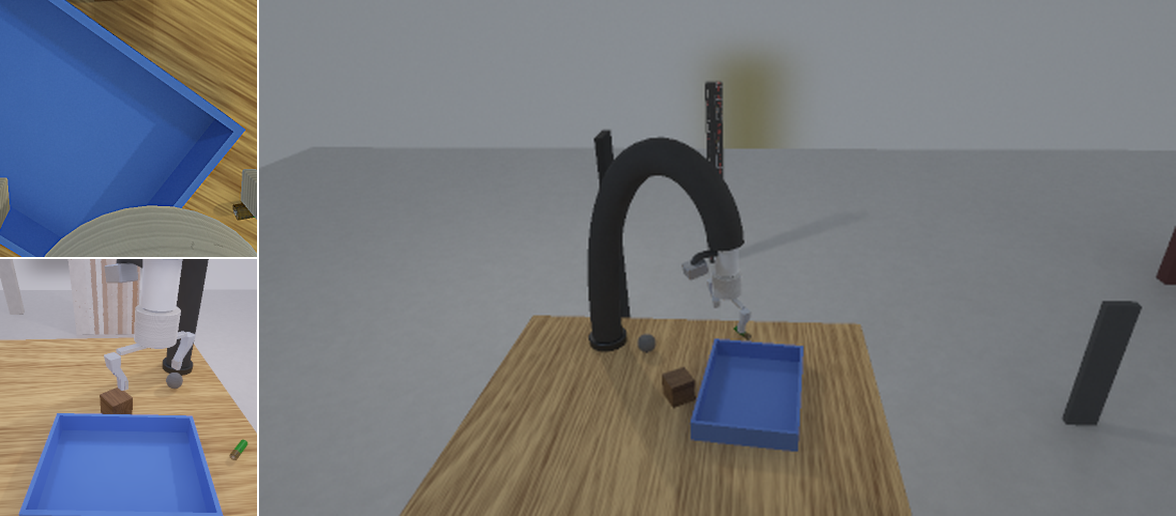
Distance of the spot at (21, 86) from the lens? No need to be exact.
It's about 279 millimetres away.
Tell me the distance from the viewpoint to the tray at pixel (25, 105). No need to be exact.
It's roughly 285 millimetres from the lens.
what is distance between the tray at pixel (25, 105) and the spot at (177, 195)
No need to be exact.
About 156 millimetres.
Work out how much farther the spot at (71, 229) lies from the camera than the spot at (198, 21) does. No need to be exact.
Just about 56 millimetres.
Distance of the spot at (254, 85) from the lens? No need to be exact.
Looks like 297 millimetres.
What's the camera's distance to the spot at (12, 82)? No need to be exact.
Its depth is about 277 millimetres.
Give me the depth of the spot at (177, 195). No need to be exact.
Looks like 285 millimetres.
